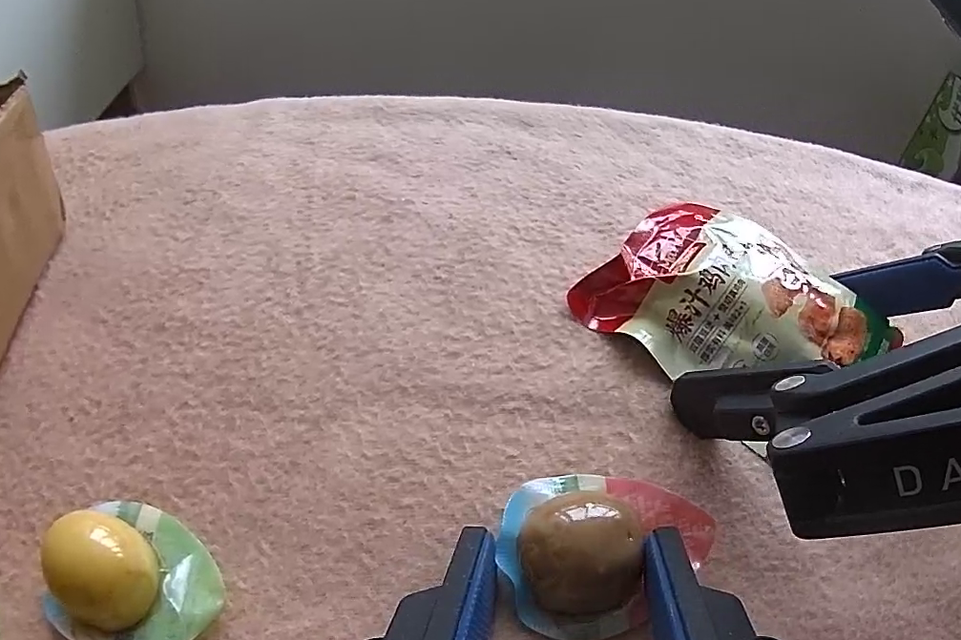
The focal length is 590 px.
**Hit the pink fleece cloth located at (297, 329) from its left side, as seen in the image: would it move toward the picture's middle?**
yes

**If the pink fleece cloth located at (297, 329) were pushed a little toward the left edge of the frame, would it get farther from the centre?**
yes

